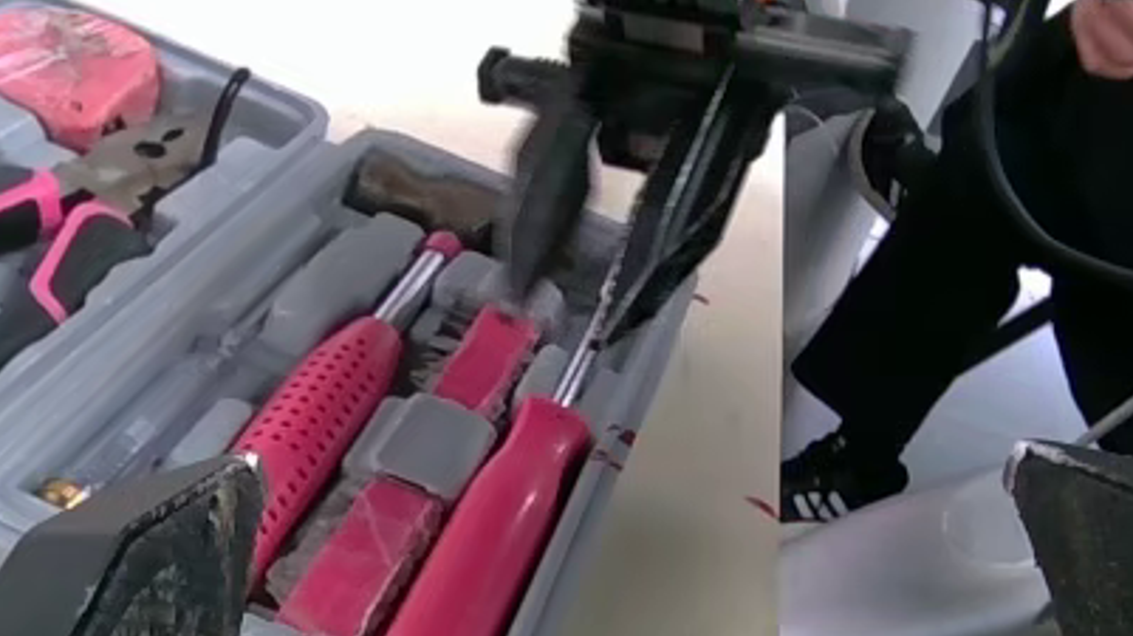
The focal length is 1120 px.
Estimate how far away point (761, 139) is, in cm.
25.0
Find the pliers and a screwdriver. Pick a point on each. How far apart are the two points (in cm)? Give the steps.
Pliers: at (91, 204), depth ≈ 28.1 cm
Screwdriver: at (303, 431), depth ≈ 24.3 cm
Offset in the image plane ≈ 8.3 cm
Depth offset = 28.1 - 24.3 = 3.8 cm
Total distance = sqrt(offset in the image plane^2 + depth offset^2) = sqrt(8.3^2 + 3.8^2) = 9.1 cm
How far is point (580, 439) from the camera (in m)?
0.26
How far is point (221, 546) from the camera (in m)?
0.09
